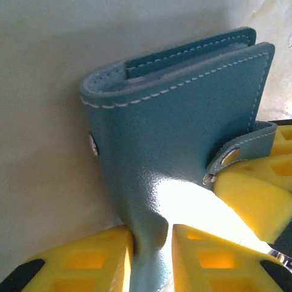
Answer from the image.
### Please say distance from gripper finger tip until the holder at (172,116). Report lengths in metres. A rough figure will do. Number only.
0.05

